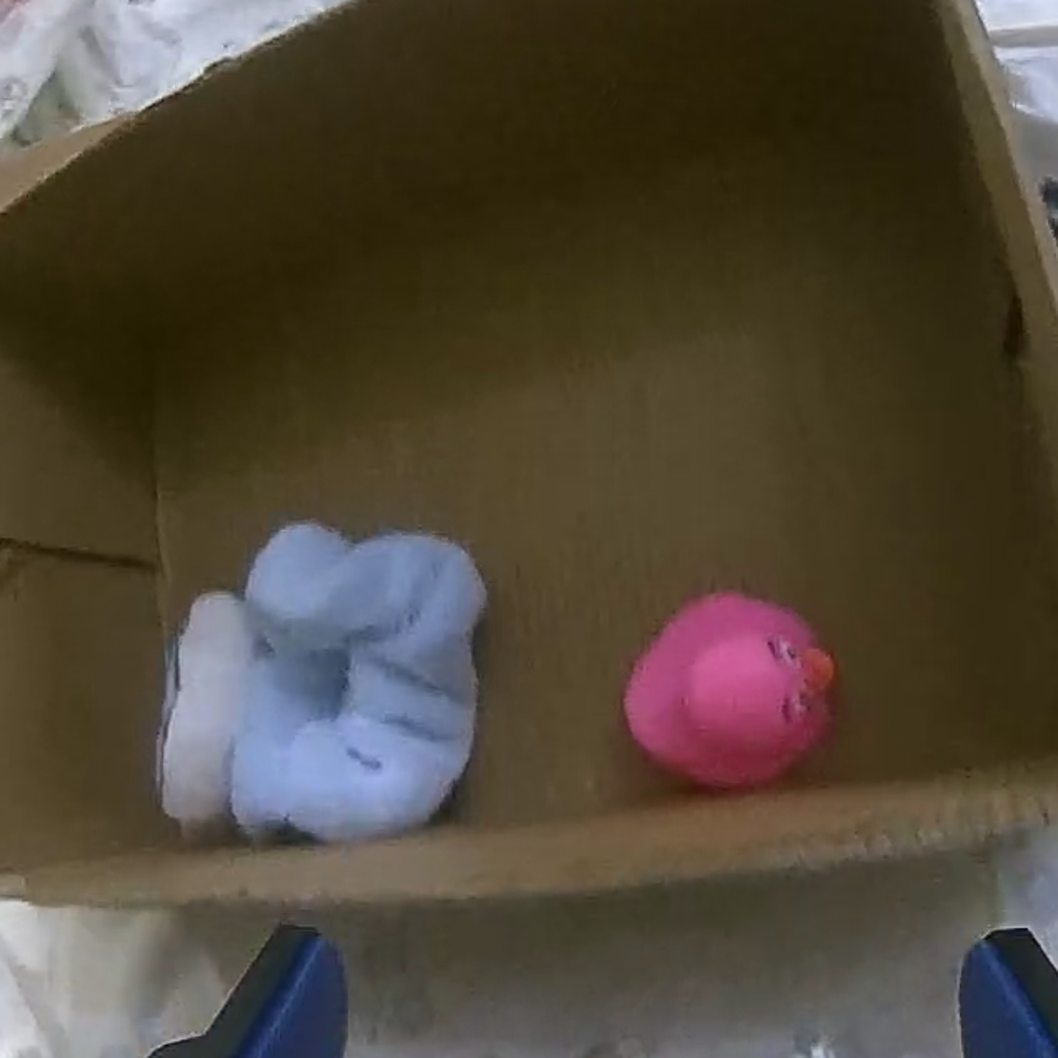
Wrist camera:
If the robot turned its wrist camera as little as possible so that the light blue fluffy cloth at x=349, y=723 ended up dead centre, would it turn left or right? Format: JSON
=> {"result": "left"}
Would a gripper nudging the pink toy straight to the image's vertical midline push it right or left? Format: JSON
=> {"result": "left"}
With 12 o'clock as straight ahead, which is closer to the direction of the light blue fluffy cloth at x=349, y=723 for a viewer in front of the camera looking back at it: 3 o'clock or 9 o'clock? Format: JSON
=> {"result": "3 o'clock"}
